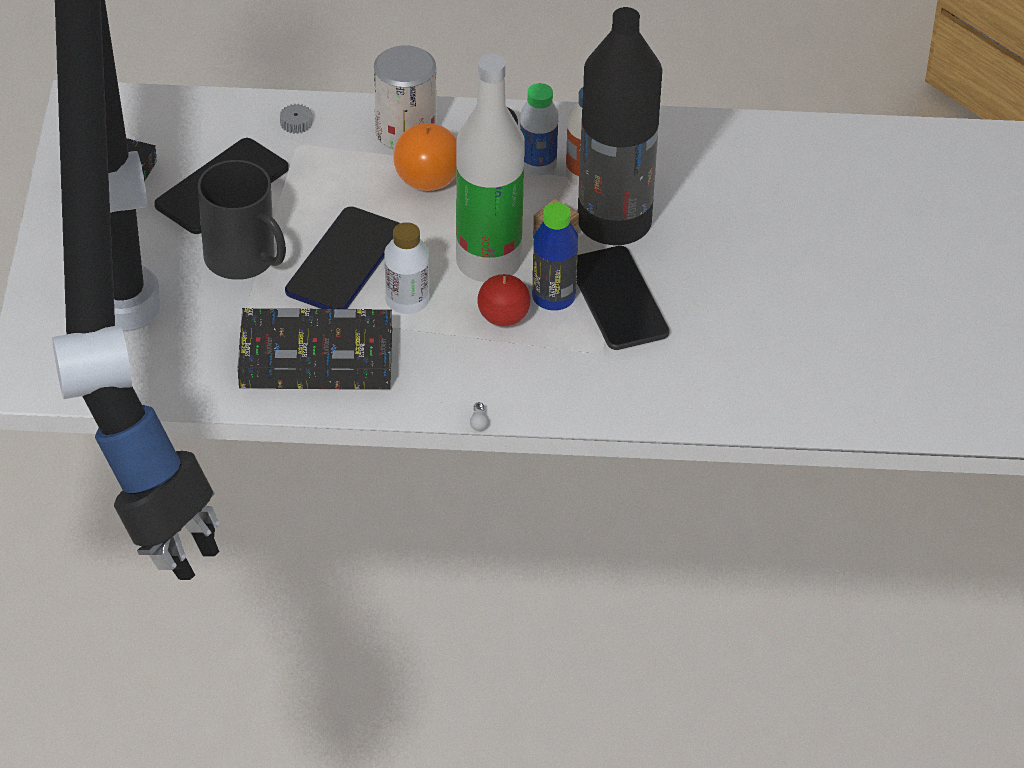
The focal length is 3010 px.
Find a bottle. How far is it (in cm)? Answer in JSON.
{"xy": [539, 130], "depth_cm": 354.5}
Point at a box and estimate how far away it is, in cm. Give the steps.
Position in the image: (315, 349)
Opposite edges: (239, 348), (391, 349)
Span in the image = sqrt((391 - 239)^2 + (349 - 348)^2) = 152 px
True span: about 16.9 cm
Distance from the camera = focal length * true span / span in the image = 3010 * 16.9 / 152 = 334.7 cm
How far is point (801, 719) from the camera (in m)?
4.130
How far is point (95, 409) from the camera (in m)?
2.956
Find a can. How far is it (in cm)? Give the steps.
Position in the image: (403, 91)
Opposite edges: (405, 45), (405, 131)
Span in the image = 131 - 45 = 86 px
True span: about 10.2 cm
Distance from the camera = focal length * true span / span in the image = 3010 * 10.2 / 86 = 357.0 cm
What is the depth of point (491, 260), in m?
3.449
